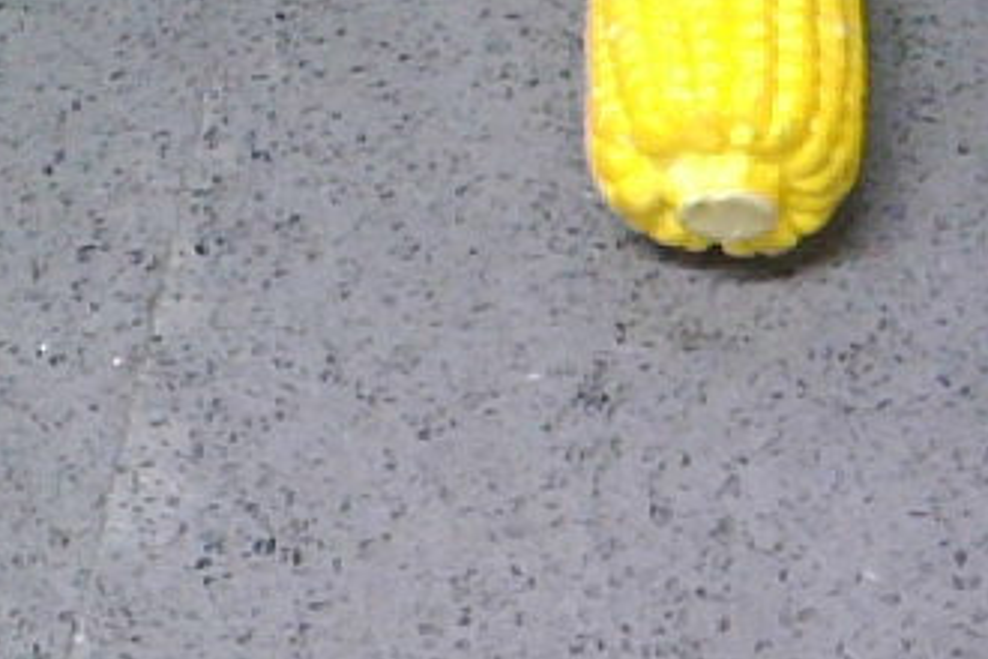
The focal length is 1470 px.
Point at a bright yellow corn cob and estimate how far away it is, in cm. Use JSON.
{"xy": [729, 10], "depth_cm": 25.8}
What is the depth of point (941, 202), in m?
0.295
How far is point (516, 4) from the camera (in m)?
0.320
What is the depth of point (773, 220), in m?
0.264
